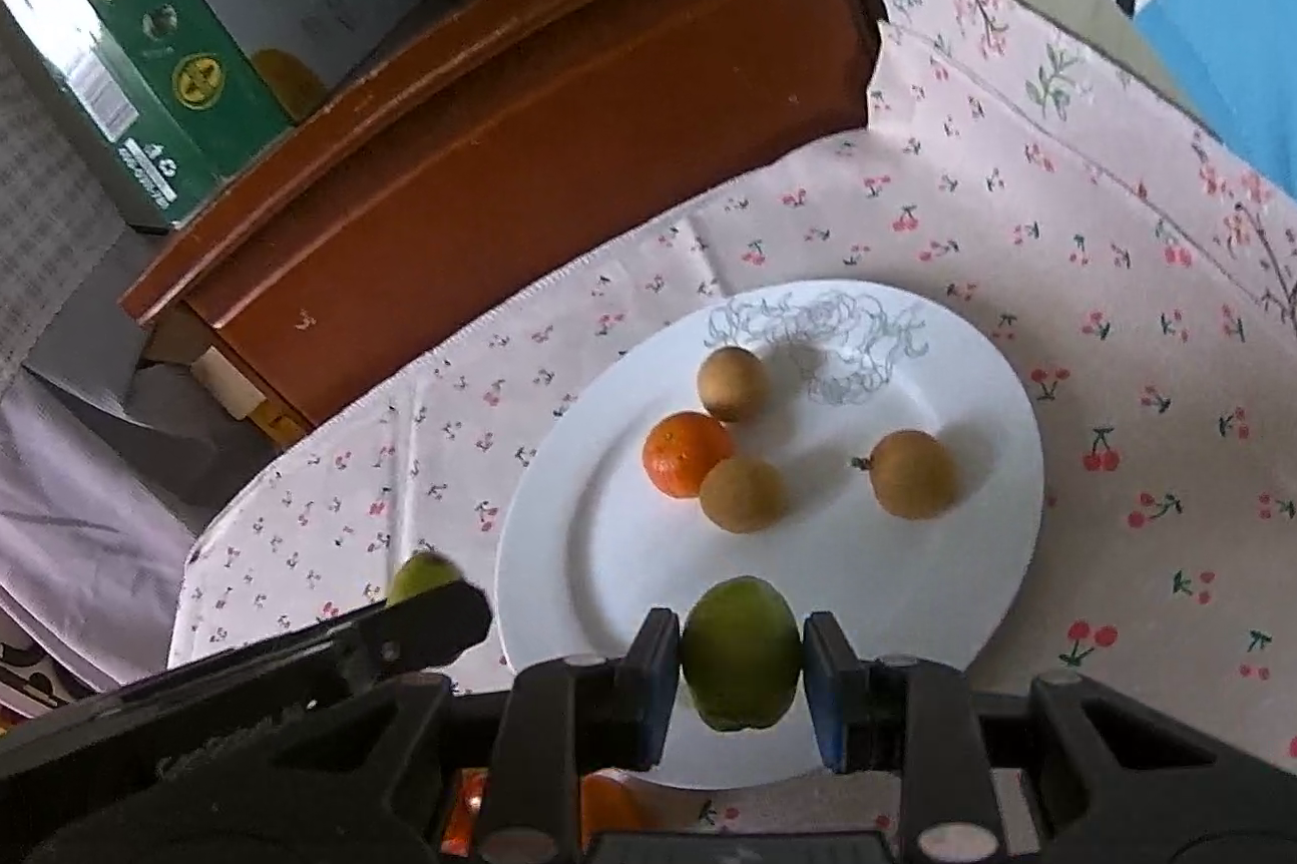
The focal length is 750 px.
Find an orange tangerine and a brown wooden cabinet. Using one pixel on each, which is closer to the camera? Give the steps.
Orange tangerine: at (688, 454), depth ≈ 25.9 cm
Brown wooden cabinet: at (546, 110), depth ≈ 34.3 cm
Compare the depths: 25.9 < 34.3
Closer to the camera: orange tangerine
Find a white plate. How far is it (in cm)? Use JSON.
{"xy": [988, 400], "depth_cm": 23.6}
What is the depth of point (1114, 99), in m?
0.19
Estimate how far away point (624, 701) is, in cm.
9.7
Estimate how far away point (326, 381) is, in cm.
42.7
